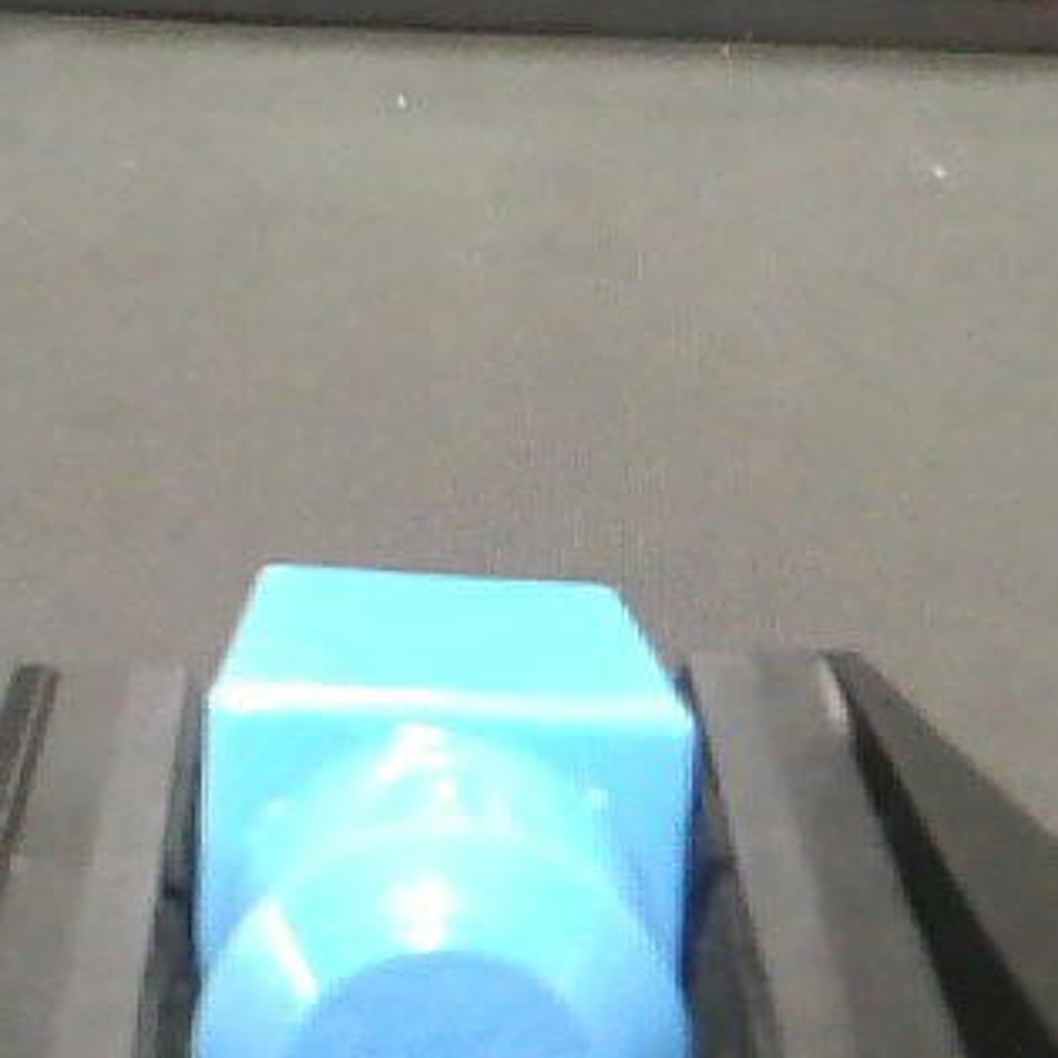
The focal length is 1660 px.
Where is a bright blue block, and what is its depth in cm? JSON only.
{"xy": [438, 740], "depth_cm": 10.2}
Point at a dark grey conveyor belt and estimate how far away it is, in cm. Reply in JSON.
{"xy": [361, 287], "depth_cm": 78.8}
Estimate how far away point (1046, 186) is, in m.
0.877
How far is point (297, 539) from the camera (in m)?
0.622
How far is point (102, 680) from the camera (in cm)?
10.8
